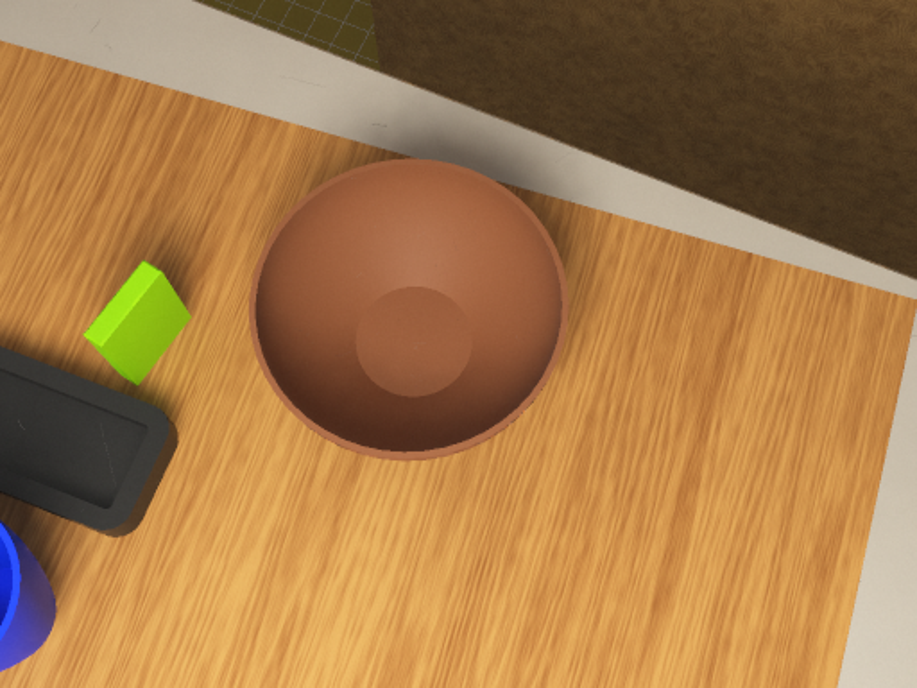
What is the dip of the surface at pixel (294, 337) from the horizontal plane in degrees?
50

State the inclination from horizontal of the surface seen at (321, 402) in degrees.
51

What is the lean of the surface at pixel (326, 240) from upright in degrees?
36

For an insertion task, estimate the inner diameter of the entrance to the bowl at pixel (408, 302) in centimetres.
11.3

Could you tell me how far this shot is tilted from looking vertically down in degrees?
19

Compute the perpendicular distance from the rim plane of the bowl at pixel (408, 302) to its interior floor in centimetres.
4.4

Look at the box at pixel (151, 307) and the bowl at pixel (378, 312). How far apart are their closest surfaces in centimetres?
3.3

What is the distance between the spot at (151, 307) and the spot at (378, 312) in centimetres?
9.1

